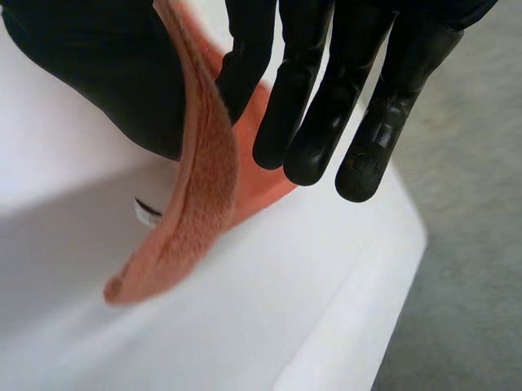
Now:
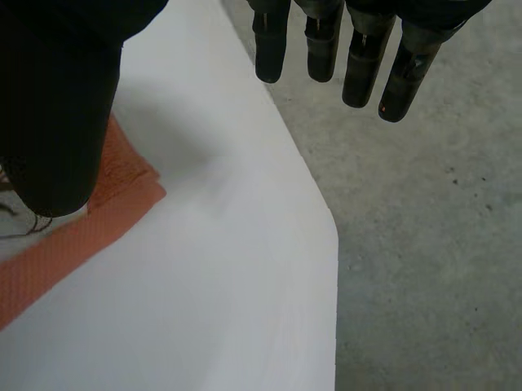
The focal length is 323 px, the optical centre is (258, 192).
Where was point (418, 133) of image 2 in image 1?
[502, 163]
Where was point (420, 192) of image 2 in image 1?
[505, 212]
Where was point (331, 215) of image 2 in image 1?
[423, 225]
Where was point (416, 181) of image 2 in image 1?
[501, 202]
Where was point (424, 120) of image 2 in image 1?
[507, 152]
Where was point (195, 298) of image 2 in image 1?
[310, 237]
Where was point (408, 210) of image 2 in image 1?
[494, 227]
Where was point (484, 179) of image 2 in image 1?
out of view
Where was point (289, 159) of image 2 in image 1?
[386, 177]
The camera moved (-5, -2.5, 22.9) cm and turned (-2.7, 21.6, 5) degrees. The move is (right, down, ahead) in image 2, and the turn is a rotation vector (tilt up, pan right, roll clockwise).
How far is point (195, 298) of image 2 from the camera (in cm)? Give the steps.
Match in image 1: (310, 237)
Lens distortion: small
With the camera's turn undone = (310, 237) rotated by (2.7, -21.6, -5) degrees = (190, 222)
Disparity in y = 222 − 298 = -76 px
Pixels from centre = 222 − 192 = 30 px
Depth = (focal length × move down − pixels from centre × move ahead) / disparity = (323 × (-2.5) − 30 × 22.9) / (-76) = (-807.5 − 687) / (-76) = -1494.5 / (-76) = 19.7 cm
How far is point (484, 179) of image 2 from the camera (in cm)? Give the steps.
Match in image 1: out of view, so can't triangulate
Depth ≈ 51.3 cm
